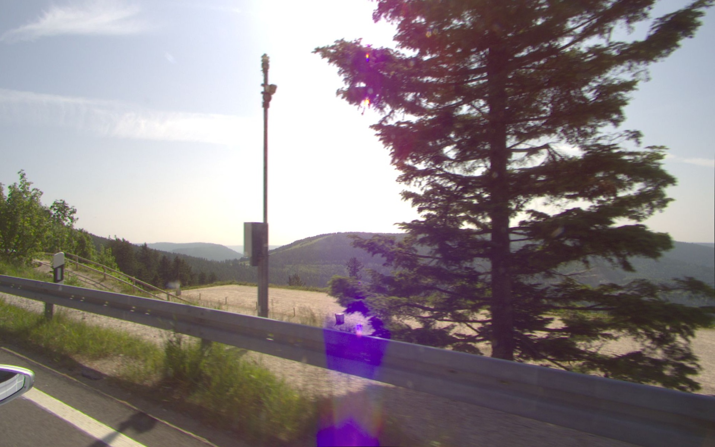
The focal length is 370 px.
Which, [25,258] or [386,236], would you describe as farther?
[25,258]

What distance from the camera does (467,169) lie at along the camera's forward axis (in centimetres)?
800

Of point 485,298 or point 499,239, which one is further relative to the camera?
point 485,298

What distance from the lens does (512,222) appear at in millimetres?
6563

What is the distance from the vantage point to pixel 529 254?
6.53 metres

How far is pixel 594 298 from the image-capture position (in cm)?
599

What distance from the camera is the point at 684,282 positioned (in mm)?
5233

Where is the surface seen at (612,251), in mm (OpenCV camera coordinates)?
(3259, 261, 4680)

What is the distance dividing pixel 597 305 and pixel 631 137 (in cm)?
268

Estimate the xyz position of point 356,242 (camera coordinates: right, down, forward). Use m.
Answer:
(-0.03, 0.26, 8.19)

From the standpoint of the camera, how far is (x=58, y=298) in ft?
18.1

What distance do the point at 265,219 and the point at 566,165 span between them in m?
5.39

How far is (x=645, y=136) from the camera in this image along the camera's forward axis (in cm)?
588

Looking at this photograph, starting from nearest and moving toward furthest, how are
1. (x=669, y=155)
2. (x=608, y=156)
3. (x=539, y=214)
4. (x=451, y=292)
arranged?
(x=608, y=156) < (x=669, y=155) < (x=539, y=214) < (x=451, y=292)

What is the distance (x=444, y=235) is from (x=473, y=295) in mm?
2525

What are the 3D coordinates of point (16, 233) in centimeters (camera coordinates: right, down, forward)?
(-1637, 14, 1753)

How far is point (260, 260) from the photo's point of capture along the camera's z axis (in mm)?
6531

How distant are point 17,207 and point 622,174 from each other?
78.4 ft

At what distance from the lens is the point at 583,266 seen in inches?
335

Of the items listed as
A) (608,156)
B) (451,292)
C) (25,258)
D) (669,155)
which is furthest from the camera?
(25,258)

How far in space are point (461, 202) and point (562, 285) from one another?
3.05 meters

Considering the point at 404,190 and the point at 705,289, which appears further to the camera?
the point at 404,190

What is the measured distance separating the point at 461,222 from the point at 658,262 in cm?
563
